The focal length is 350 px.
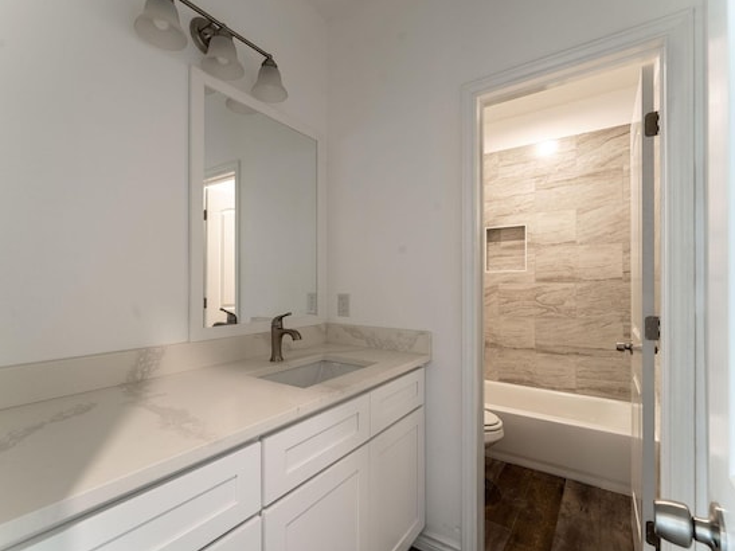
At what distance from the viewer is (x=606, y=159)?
2.59 m

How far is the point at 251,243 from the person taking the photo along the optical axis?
163cm

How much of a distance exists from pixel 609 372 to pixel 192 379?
2.77 metres

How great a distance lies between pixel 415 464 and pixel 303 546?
690 mm

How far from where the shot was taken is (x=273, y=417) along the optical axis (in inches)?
35.6

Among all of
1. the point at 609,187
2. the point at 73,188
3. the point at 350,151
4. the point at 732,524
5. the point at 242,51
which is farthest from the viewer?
the point at 609,187

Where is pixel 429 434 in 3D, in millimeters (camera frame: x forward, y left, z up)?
(1649, -286, -734)

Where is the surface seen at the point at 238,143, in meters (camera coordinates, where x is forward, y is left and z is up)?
(1.55, 0.57, 0.59)

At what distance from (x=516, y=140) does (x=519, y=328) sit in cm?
157

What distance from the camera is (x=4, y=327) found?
94 cm

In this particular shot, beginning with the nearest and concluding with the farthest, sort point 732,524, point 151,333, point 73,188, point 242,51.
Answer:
point 732,524 → point 73,188 → point 151,333 → point 242,51

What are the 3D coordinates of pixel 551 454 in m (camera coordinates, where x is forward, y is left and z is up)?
(2.26, -1.16, -1.13)

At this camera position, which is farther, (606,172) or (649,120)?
(606,172)

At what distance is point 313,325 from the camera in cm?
192

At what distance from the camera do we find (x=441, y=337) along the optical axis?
5.30ft

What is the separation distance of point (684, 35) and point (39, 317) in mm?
2150

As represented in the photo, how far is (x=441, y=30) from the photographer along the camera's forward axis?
1.62 metres

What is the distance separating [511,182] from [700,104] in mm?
1921

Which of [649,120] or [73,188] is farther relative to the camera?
[649,120]

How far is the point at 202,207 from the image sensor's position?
139 centimetres

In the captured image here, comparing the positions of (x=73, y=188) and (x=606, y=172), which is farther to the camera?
(x=606, y=172)

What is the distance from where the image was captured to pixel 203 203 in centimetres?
140

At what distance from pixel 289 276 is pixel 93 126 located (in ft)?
3.20
